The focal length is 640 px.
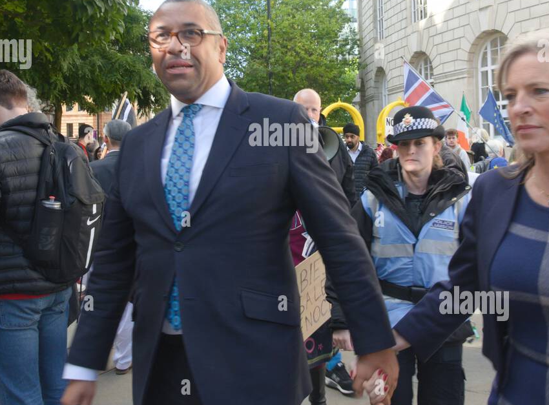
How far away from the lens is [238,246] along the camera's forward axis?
2117mm

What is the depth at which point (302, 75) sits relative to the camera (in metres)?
40.8

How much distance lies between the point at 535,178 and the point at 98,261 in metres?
1.60

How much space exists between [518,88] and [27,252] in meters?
2.54

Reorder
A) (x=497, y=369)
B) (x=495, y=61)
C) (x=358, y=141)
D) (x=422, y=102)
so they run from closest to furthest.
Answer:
(x=497, y=369), (x=358, y=141), (x=422, y=102), (x=495, y=61)

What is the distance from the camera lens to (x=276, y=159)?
85.1 inches

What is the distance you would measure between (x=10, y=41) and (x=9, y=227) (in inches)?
290

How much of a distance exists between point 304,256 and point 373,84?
3495cm

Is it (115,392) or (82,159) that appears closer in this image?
(82,159)

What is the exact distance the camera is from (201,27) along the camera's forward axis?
7.35 ft

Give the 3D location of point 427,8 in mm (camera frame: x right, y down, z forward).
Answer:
(6816, -8645, 27876)

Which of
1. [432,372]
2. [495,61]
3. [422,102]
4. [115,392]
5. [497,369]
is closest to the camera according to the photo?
[497,369]

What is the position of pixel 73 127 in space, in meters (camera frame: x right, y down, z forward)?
(-16.30, -6.11, 51.72)

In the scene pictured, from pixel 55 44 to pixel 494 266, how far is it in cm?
881

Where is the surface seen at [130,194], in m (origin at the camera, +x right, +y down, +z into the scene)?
(-0.52, -0.03, 2.30)

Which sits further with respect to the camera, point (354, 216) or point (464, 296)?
point (354, 216)

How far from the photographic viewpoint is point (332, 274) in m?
2.24

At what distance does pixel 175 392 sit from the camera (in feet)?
7.30

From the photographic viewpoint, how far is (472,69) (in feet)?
81.9

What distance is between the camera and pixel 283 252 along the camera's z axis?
2.24 metres

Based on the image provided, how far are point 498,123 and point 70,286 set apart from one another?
38.7ft

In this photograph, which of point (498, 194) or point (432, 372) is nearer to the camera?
point (498, 194)

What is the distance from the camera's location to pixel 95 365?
92.6 inches
